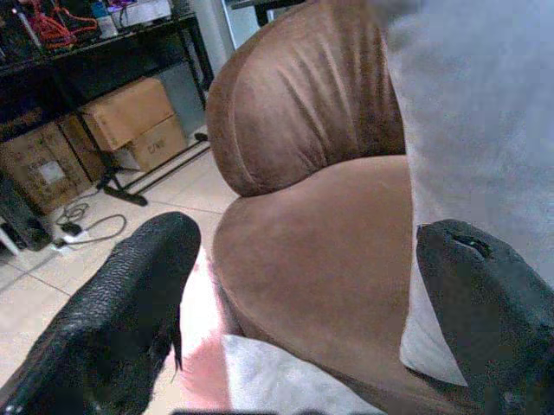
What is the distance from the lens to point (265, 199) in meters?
0.74

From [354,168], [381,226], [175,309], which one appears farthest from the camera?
[354,168]

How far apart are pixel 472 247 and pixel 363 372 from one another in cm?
40.0

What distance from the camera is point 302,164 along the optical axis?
790 mm

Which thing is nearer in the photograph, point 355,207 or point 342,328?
point 342,328

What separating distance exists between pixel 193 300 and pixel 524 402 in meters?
0.59

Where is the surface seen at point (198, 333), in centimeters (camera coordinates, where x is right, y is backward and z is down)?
(-12.5, -53.9, 19.3)

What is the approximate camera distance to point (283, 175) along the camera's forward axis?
2.515 ft

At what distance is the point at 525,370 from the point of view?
61 millimetres

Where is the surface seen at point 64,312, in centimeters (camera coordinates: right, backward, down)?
(-3.7, -6.1, 1.8)

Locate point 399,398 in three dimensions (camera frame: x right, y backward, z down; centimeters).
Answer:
(13.4, -39.7, 21.5)

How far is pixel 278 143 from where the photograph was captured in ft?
2.42

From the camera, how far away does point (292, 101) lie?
742mm

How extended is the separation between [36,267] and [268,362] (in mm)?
1415

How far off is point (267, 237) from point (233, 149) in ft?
0.68

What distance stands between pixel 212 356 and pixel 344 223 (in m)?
0.29

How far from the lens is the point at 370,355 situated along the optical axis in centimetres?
42.6

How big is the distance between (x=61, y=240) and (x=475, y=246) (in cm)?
170.1

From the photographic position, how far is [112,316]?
60 millimetres

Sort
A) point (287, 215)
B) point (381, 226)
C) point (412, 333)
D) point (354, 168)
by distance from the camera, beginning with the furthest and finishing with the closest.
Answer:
point (354, 168) → point (287, 215) → point (381, 226) → point (412, 333)

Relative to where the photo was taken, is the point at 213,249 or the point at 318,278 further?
the point at 213,249

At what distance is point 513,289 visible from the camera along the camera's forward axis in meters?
0.07
